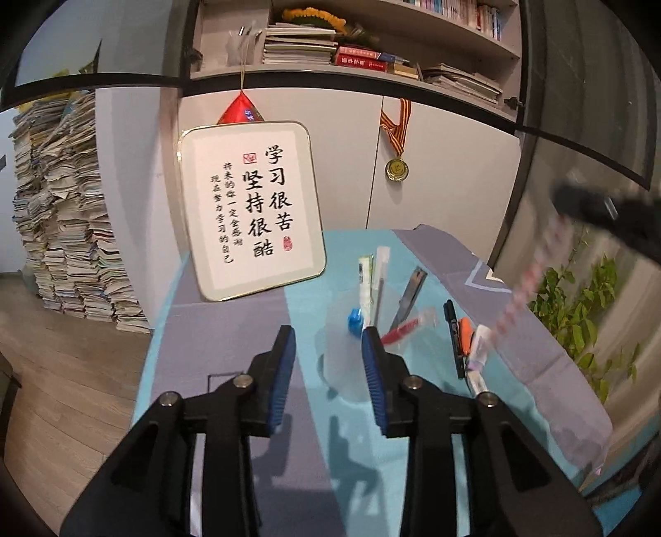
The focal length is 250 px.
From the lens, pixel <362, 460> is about 17.1 cm away.
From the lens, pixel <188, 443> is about 5.7 cm away.
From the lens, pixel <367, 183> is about 64.9 cm away.
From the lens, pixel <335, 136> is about 56.7 cm away.
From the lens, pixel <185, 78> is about 41.4 cm away.
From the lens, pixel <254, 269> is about 33.6 cm away.
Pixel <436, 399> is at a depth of 6.8 cm.
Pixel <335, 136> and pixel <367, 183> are 15.4 cm apart.
